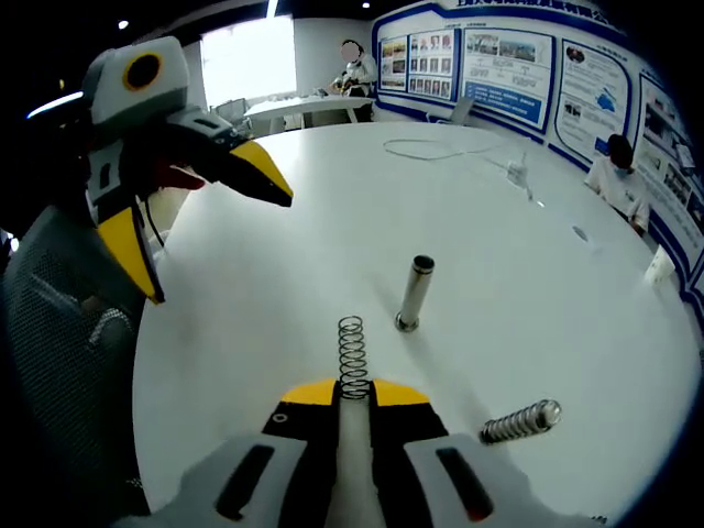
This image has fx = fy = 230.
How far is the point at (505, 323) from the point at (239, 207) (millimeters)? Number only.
321
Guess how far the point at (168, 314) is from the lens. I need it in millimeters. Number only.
154
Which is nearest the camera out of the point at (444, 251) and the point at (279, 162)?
point at (444, 251)
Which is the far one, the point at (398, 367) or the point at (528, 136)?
point at (528, 136)
